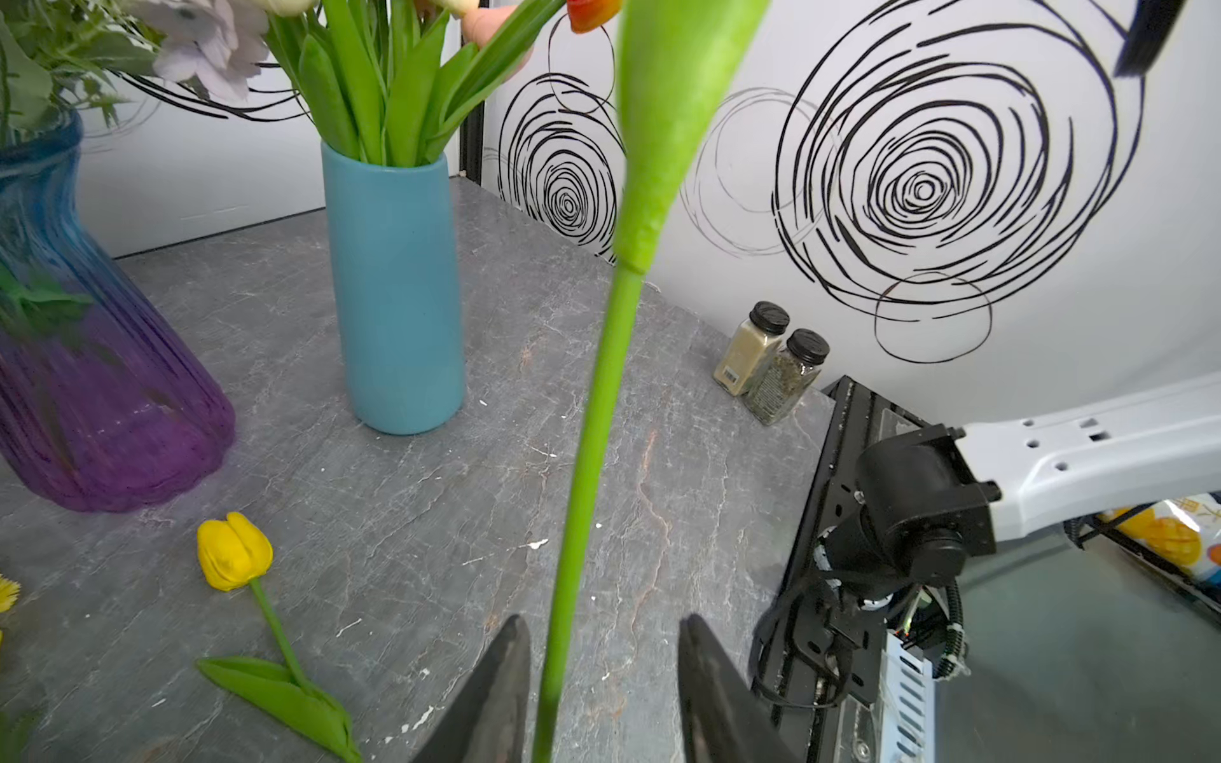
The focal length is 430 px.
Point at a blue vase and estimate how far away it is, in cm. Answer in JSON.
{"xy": [397, 297], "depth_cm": 29.7}
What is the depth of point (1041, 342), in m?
0.490
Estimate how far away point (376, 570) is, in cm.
30.8
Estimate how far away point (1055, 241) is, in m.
0.446
